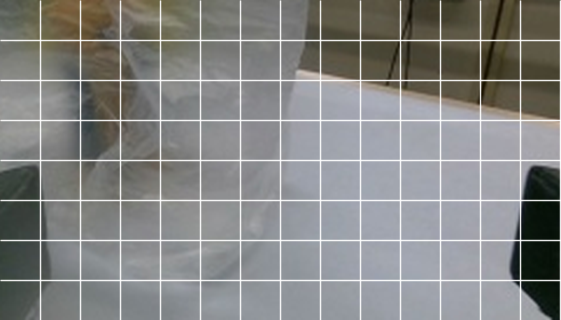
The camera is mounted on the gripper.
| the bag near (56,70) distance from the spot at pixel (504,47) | 1538 mm |
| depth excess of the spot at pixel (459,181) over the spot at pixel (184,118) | 161 mm |
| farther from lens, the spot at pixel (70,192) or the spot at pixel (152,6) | the spot at pixel (70,192) |
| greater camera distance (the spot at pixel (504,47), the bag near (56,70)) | the spot at pixel (504,47) |
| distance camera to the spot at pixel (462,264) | 292 mm |
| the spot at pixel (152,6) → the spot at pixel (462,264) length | 215 mm |
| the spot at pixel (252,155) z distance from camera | 233 mm |
